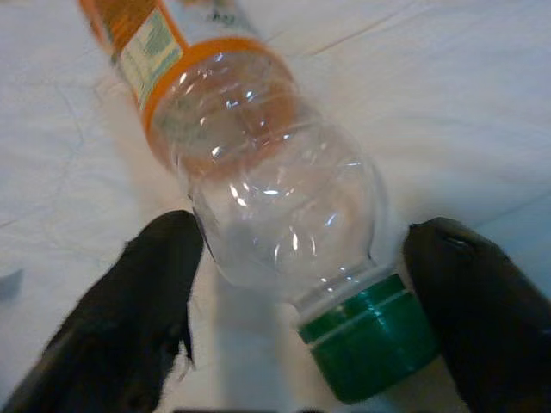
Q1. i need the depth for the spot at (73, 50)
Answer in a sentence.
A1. I'd say 170 mm.

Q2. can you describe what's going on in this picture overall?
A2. a clear plastic bottle with a green cap and an orange label is lying on a pale, slightly wrinkled surface. two dark gripper fingers come in from the left and right, on either side of the capped end. the image is a bit blurry in places.

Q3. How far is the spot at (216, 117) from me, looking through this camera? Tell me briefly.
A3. Around 106 mm.

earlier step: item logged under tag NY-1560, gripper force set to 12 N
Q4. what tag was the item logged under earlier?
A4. NY-1560

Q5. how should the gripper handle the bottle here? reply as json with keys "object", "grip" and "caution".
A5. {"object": "plastic bottle", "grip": "close gently from both sides near the neck", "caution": "thin plastic can dent, so don't squeeze hard"}

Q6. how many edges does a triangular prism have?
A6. nine edges

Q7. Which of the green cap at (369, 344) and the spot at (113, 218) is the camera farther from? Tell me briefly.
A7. The spot at (113, 218), by depth.

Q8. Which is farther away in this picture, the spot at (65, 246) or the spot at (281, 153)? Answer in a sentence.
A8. The spot at (65, 246) is further.

